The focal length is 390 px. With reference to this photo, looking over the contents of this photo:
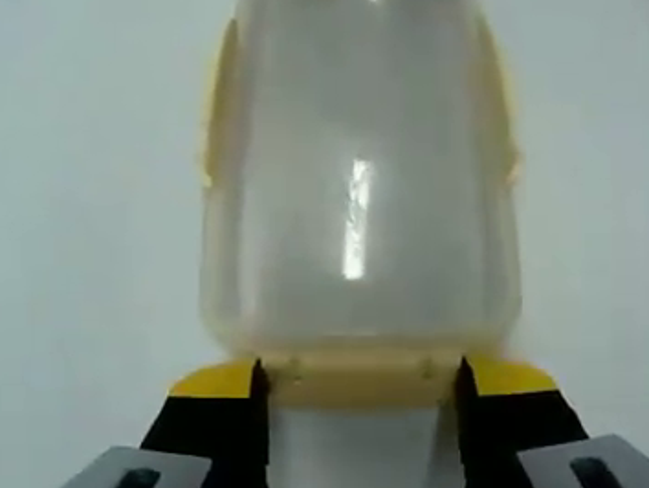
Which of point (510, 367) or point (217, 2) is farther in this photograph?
point (217, 2)

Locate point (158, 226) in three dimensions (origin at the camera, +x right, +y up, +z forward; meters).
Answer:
(-0.067, 0.005, 0.147)

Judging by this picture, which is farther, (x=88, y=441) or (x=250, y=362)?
(x=88, y=441)

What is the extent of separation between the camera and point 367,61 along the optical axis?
0.148m

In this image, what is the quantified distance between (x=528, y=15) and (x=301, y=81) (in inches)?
4.73

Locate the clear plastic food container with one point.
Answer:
[362,169]

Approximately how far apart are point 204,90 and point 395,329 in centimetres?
12.4

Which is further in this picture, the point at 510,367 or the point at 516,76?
the point at 516,76

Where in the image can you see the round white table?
(17,160)

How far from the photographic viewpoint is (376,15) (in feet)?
0.496

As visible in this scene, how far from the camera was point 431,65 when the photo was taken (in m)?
0.146

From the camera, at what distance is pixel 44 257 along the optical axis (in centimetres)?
15.0

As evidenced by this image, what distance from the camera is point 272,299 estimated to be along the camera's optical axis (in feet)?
0.451

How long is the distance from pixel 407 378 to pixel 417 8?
0.156 m

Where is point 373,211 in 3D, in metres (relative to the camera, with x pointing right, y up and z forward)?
(0.017, 0.011, 0.139)

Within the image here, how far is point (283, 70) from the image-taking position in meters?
0.153

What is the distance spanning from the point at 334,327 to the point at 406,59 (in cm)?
11.1

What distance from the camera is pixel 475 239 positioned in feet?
0.447

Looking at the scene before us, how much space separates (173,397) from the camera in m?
0.090
